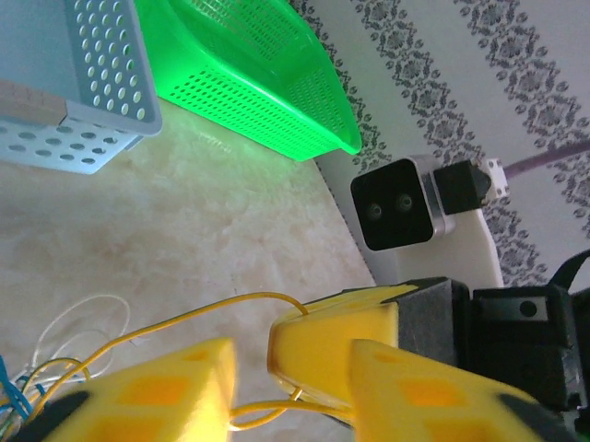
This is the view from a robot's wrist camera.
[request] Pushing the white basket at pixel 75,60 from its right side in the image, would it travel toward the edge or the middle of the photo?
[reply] the edge
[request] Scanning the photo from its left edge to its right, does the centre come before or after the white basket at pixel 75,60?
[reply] after
